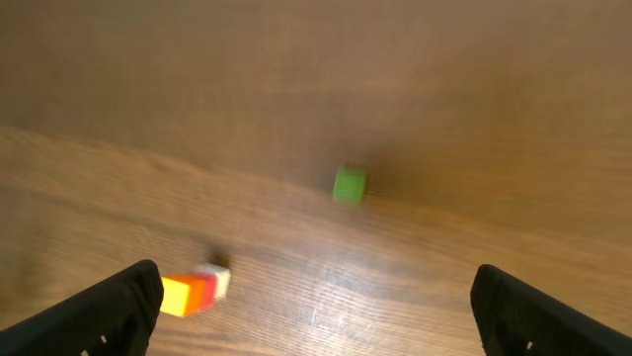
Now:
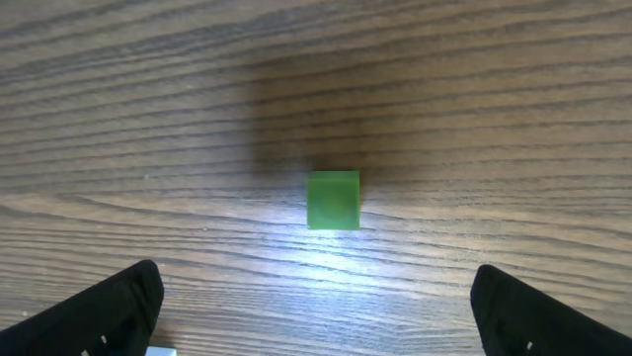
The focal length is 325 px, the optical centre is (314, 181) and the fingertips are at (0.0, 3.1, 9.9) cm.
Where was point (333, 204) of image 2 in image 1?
[349, 184]
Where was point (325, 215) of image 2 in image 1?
[343, 191]
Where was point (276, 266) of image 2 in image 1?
[307, 225]
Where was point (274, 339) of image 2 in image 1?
[294, 274]
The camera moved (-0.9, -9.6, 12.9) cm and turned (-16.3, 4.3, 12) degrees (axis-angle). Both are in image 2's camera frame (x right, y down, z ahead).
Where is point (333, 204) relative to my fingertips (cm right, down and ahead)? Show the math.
In image 1: (349, 184)
Lens distortion: small
Without the rotation = (349, 184) rotated by (16.3, -4.3, -12) degrees = (315, 85)
Shift in y = 85 − 204 = -119 px
Pixels from centre = 85 − 181 = -96 px
Depth = (focal length × move down − pixels from centre × move ahead) ÷ shift = (325 × (-9.6) − (-96) × 12.9) ÷ (-119) = (-3120 − (-1238.4)) ÷ (-119) = -1881.6 ÷ (-119) = 15.8 cm
Right of the camera = (x − centre x) × depth ÷ focal length = (333 − 314) × 15.8 ÷ 325 = 0.9 cm
Down from the camera = (y − centre y) × depth ÷ focal length = (204 − 181) × 15.8 ÷ 325 = 1.1 cm
From the fingertips = (right, down, depth) − fingertips = (0.9, 1.1, 15.8) − (0.0, 3.1, 9.9) = (0.9, -2.0, 5.9) cm
Between the fingers? no
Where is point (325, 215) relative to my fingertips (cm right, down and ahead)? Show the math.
In image 1: (343, 191)
Lens distortion: small
Without the rotation = (343, 191) rotated by (16.3, -4.3, -12) degrees = (311, 94)
Shift in y = 94 − 215 = -121 px
Pixels from centre = 94 − 181 = -87 px
Depth = (focal length × move down − pixels from centre × move ahead) ÷ shift = (325 × (-9.6) − (-87) × 12.9) ÷ (-121) = (-3120 − (-1122.3)) ÷ (-121) = -1997.7 ÷ (-121) = 16.5 cm
Right of the camera = (x − centre x) × depth ÷ focal length = (325 − 314) × 16.5 ÷ 325 = 0.6 cm
Down from the camera = (y − centre y) × depth ÷ focal length = (215 − 181) × 16.5 ÷ 325 = 1.7 cm
From the fingertips = (right, down, depth) − fingertips = (0.6, 1.7, 16.5) − (0.0, 3.1, 9.9) = (0.6, -1.4, 6.6) cm
Between the fingers? no
